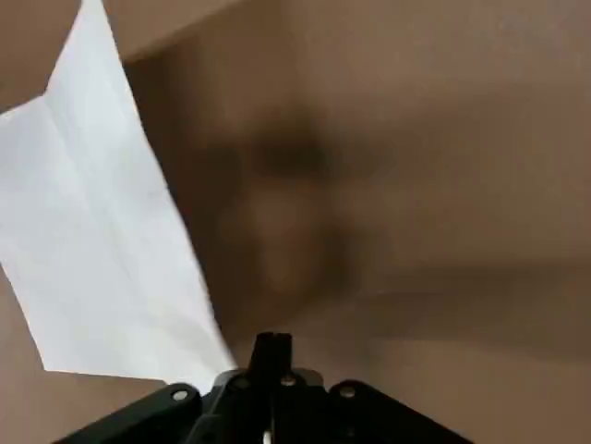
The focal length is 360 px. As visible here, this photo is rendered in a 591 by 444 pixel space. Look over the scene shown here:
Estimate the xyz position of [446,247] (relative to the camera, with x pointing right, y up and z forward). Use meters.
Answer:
(0.062, -0.010, 0.146)

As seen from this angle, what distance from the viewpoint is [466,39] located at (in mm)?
119

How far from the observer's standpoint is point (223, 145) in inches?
6.89

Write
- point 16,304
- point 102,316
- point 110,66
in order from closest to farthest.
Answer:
point 110,66
point 102,316
point 16,304

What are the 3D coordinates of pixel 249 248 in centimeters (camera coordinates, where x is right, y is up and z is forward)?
(-2.5, -1.3, 19.0)

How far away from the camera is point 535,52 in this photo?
0.11 m

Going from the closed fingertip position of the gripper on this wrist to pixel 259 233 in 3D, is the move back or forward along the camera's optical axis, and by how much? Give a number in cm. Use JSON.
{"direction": "forward", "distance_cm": 2.9}

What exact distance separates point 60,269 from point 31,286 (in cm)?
5.1

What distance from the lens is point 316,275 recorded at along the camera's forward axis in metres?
0.18

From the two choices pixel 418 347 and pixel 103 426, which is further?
pixel 418 347

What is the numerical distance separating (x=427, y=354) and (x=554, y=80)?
122mm

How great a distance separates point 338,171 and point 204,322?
109mm

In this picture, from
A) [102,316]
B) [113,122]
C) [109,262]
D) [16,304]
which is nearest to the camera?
[113,122]

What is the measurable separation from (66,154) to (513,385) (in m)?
0.27

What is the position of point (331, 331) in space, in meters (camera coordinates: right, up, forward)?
(0.018, -0.056, 0.186)

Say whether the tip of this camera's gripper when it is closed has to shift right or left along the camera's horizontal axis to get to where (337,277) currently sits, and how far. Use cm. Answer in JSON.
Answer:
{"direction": "right", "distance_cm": 2.8}

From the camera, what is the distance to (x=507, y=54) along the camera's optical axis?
0.380ft

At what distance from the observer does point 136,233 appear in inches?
7.86

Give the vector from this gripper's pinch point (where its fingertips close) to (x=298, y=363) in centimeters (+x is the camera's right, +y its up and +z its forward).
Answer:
(1.0, -2.6, 4.9)

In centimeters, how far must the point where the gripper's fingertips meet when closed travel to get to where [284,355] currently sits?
2.9

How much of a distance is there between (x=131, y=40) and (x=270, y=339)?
15.8 centimetres

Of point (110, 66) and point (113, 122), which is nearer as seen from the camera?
point (110, 66)

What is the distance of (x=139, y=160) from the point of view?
16.4cm

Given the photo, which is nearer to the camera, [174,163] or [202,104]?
[202,104]

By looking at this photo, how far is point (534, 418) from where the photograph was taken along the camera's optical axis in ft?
0.51

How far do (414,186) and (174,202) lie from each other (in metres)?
0.13

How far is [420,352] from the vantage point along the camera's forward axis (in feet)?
0.55
